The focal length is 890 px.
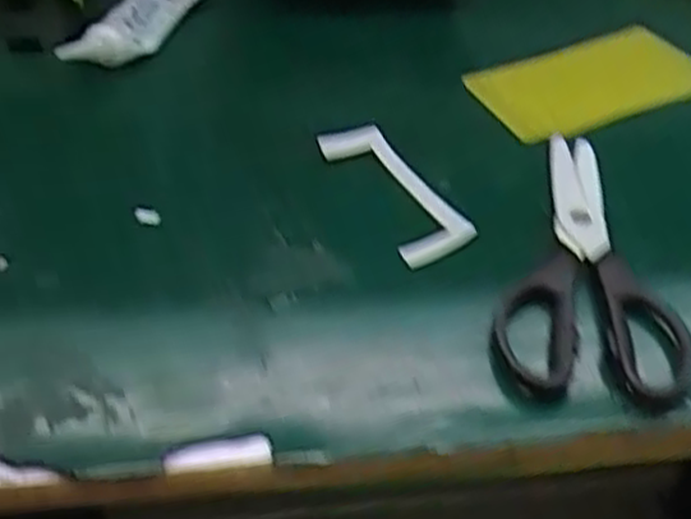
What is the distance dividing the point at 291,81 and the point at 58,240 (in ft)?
1.03

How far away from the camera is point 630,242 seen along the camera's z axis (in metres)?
0.44

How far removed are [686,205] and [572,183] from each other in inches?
2.38

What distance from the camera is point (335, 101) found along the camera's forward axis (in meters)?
0.74

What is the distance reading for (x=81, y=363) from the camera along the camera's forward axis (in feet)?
1.28

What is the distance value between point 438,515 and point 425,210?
0.49 m

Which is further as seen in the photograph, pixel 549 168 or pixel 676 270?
pixel 549 168

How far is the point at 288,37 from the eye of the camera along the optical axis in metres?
0.63

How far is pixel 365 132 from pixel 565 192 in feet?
0.37

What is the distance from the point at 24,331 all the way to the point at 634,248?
0.29 meters

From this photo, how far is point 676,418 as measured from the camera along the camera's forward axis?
0.38 metres

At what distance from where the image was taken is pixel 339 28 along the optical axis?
2.096 ft

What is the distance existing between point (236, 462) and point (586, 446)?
0.472 ft

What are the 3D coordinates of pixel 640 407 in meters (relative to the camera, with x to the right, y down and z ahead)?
(0.128, 0.064, 0.379)

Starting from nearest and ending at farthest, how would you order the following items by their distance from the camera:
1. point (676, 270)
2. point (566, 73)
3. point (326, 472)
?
point (326, 472) → point (676, 270) → point (566, 73)

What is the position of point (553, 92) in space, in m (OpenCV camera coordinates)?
(0.126, -0.101, 0.542)

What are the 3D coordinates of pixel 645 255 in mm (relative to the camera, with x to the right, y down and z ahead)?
(150, -2, 441)

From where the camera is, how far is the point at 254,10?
573mm

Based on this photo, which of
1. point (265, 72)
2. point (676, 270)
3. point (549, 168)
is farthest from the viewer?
point (265, 72)

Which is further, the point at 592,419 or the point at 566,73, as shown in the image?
the point at 566,73

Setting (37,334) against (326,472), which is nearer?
(326,472)

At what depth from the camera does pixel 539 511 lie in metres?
0.85

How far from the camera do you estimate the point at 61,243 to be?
425mm
